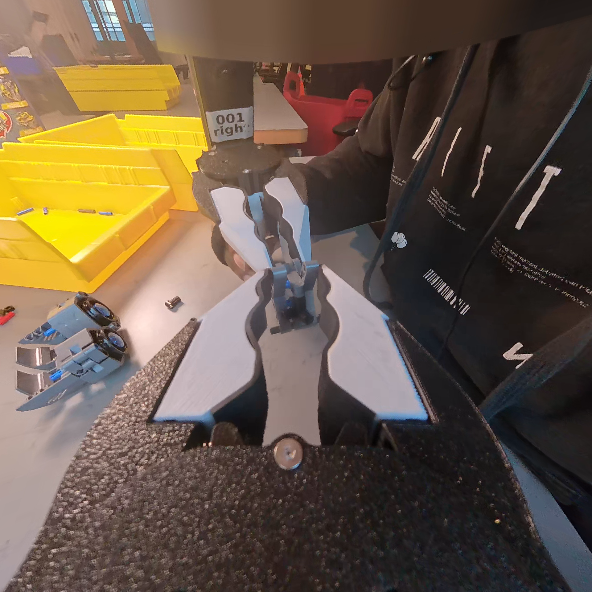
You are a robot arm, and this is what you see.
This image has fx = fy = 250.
### Estimate, in the real 3D scene, the distance from the grey table seen at (x=179, y=256) to the point at (x=544, y=117). I need it in cm. Round it. Write numbers in words.
thirty-seven centimetres

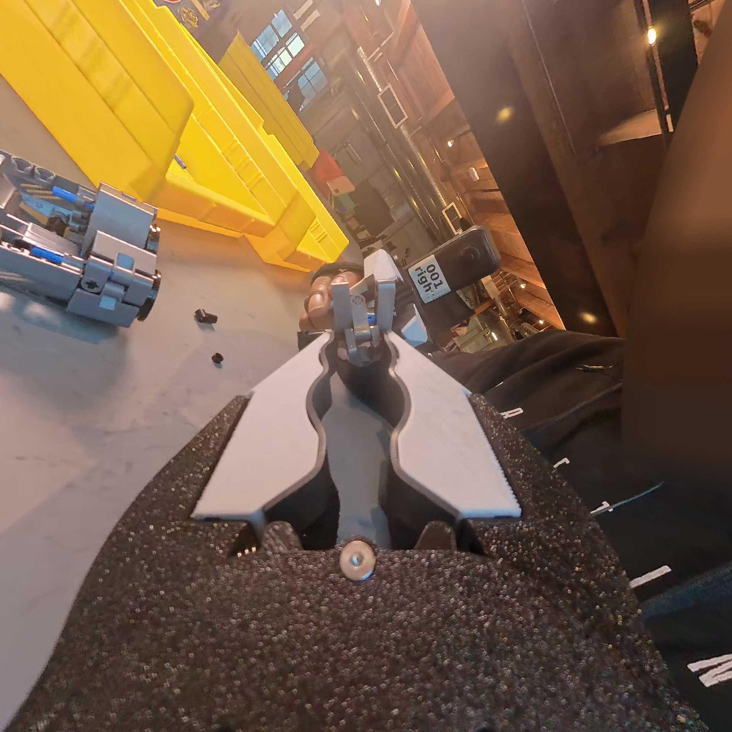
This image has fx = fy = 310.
### Estimate, in the real 3D scene, the distance from the small grey brick assembly seen at (x=353, y=313) to the larger grey brick sub-assembly seen at (x=98, y=254). I need it in cm. Round it. Write numbers in words.
twelve centimetres

